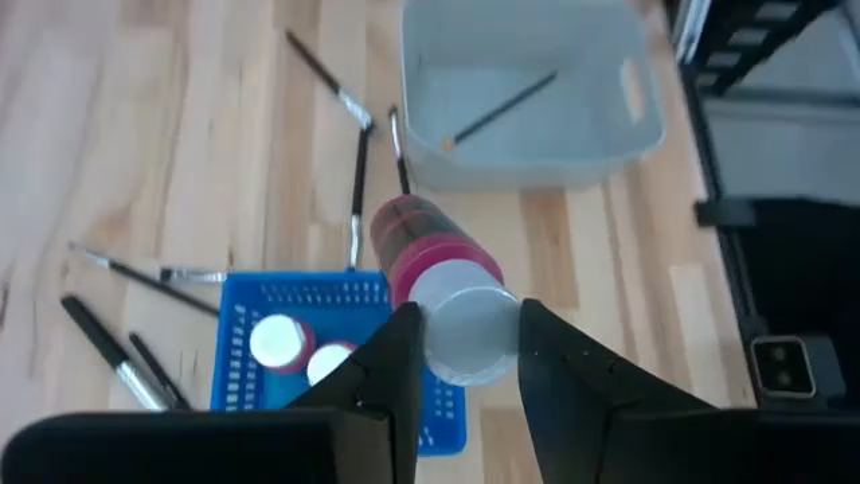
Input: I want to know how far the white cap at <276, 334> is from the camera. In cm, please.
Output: I'd say 22.9 cm.
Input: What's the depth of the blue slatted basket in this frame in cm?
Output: I'd say 32.2 cm.
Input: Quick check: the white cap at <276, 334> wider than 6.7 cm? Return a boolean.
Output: false
